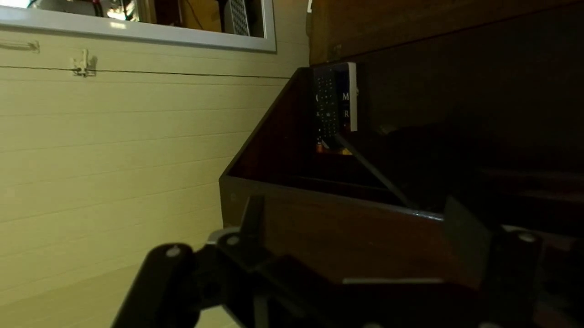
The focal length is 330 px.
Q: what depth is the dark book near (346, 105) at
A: 0.686 m
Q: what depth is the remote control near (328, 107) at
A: 0.708 m
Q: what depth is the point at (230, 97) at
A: 1.003 m
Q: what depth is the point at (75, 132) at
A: 0.766 m
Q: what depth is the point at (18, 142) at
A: 0.703 m
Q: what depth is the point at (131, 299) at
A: 0.085 m
